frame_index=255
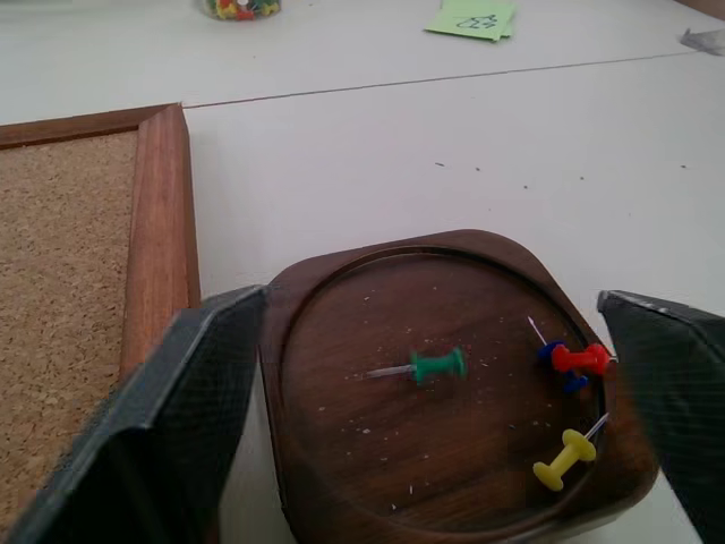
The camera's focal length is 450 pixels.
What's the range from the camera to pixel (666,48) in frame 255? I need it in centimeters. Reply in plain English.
The camera is separated from pixel (666,48) in frame 255 by 33 centimeters.

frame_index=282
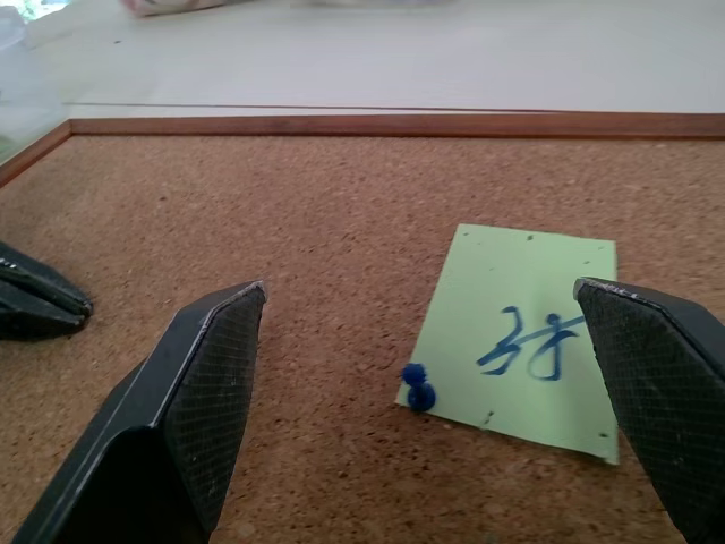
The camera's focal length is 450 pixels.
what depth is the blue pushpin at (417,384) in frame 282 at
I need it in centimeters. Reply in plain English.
The depth of the blue pushpin at (417,384) in frame 282 is 11 centimeters.

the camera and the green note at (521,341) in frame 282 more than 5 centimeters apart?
yes

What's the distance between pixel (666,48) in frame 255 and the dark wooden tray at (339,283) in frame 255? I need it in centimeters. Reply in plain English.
The 3D distance between pixel (666,48) in frame 255 and the dark wooden tray at (339,283) in frame 255 comes to 34 centimeters.

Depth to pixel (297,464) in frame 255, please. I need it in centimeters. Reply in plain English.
Measured from the camera, pixel (297,464) in frame 255 is 11 centimeters away.

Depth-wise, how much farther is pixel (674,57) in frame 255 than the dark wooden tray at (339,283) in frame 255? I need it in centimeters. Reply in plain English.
The front-to-back separation from the dark wooden tray at (339,283) in frame 255 back to pixel (674,57) in frame 255 is 17 centimeters.

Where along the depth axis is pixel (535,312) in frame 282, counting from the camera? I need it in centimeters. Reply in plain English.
The distance from the camera to pixel (535,312) in frame 282 is 13 centimeters.

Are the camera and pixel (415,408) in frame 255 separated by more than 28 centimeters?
no

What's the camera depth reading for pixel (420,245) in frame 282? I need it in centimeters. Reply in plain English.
Pixel (420,245) in frame 282 sits 16 centimeters from the camera.

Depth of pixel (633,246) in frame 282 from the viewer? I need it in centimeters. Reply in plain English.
Pixel (633,246) in frame 282 lies at roughly 14 centimeters from the camera.

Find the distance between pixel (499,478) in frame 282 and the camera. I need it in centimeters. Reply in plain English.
Looking through the camera, pixel (499,478) in frame 282 is about 10 centimeters away.

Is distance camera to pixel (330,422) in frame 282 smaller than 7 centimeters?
no

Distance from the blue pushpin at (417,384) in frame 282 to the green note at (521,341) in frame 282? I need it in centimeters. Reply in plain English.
Measured in 3D, the distance from the green note at (521,341) in frame 282 to the blue pushpin at (417,384) in frame 282 is 3 centimeters.

